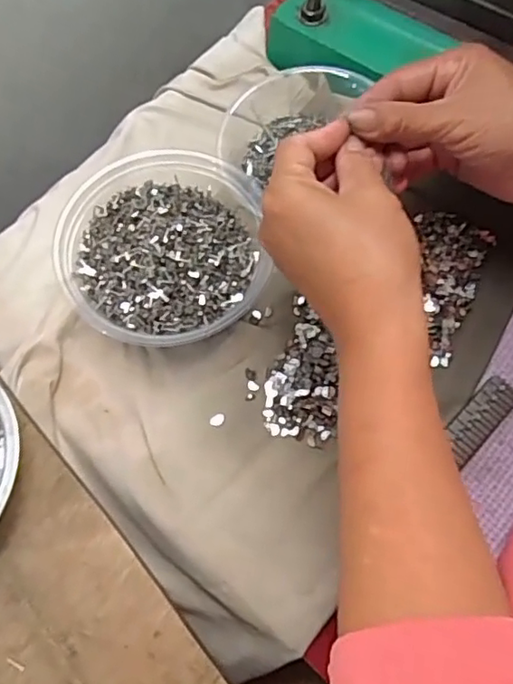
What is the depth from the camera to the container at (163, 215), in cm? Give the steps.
Edges: (53, 261), (270, 261)
Physical size across the view: about 14.0 cm
Size in the image = 270 - 53 = 217 px
Focal length: about 580 px
Depth = focal length * physical size / size in the image = 580 * 14.0 / 217 = 37.4 cm
